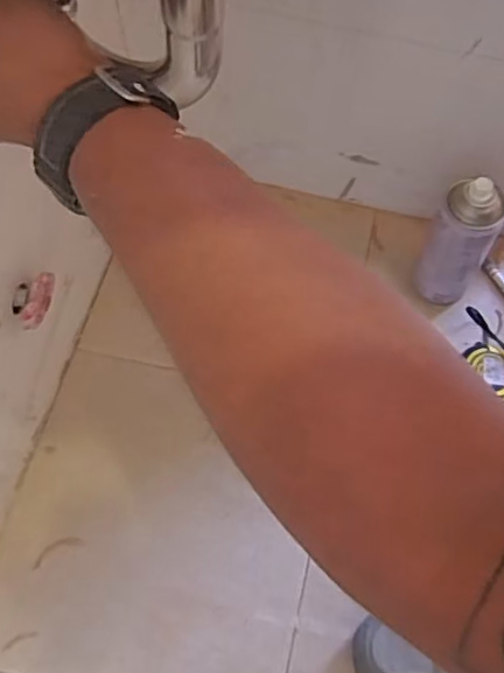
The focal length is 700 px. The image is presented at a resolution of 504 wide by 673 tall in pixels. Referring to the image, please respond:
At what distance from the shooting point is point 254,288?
0.25 meters

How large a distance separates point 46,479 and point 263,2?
1.622ft

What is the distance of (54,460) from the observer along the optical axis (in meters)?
0.72

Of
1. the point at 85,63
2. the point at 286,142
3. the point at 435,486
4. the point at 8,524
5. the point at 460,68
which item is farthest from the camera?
the point at 286,142

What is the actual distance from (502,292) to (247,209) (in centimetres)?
57.7

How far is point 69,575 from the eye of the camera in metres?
0.68

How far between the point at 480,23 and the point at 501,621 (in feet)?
1.68

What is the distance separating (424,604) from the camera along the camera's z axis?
0.709 feet

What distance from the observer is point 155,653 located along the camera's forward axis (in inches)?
25.83

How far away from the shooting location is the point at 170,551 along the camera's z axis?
691 millimetres

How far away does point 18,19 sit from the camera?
0.29 meters

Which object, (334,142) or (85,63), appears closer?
(85,63)

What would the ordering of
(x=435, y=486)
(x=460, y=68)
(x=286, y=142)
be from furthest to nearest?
1. (x=286, y=142)
2. (x=460, y=68)
3. (x=435, y=486)

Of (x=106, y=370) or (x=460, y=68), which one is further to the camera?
(x=106, y=370)

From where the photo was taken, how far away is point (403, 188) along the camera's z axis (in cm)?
77.9

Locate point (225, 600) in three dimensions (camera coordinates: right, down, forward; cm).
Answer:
(-2.2, 24.1, 67.4)

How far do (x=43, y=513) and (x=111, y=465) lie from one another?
0.244 feet

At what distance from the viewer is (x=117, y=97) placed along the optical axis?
29.6 centimetres

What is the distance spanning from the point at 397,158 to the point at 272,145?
140 millimetres

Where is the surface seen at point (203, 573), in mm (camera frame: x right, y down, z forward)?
(-43, 219, 684)

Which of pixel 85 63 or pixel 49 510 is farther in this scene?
pixel 49 510

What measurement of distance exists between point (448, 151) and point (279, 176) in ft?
0.68

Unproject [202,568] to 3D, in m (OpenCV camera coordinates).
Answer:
(-0.044, 0.216, 0.686)
